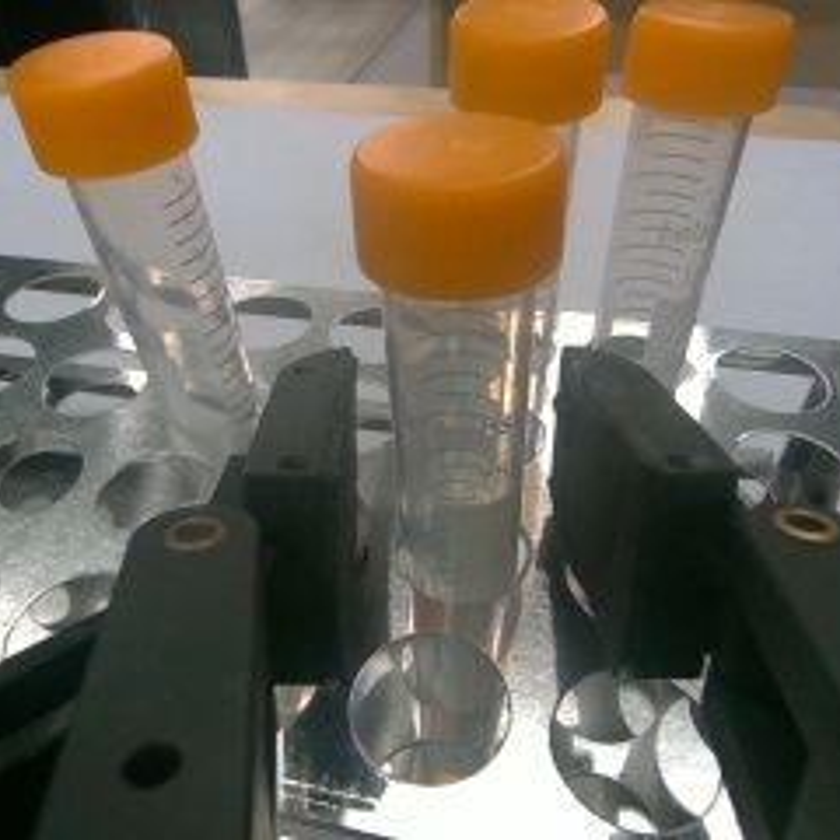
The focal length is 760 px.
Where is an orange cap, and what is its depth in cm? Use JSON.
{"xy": [99, 96], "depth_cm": 8.6}
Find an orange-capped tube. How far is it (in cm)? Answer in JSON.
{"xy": [456, 173], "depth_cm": 7.1}
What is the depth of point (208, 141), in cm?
39.5
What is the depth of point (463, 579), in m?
0.100
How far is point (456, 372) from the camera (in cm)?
7.2
